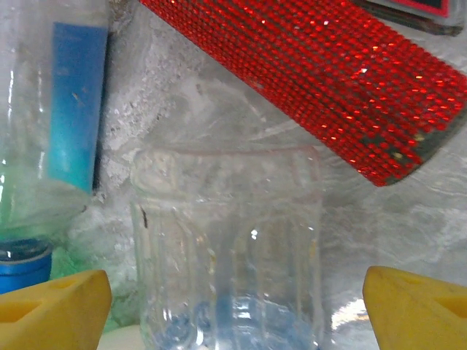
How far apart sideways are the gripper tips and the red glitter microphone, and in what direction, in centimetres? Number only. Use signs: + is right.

3.6

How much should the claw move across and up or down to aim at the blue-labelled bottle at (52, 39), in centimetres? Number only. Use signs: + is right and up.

-10.4, 7.3

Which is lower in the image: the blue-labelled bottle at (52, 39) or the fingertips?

the fingertips

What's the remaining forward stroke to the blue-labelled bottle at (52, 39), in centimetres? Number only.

10.9

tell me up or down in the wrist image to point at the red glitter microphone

up

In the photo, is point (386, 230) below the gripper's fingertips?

no

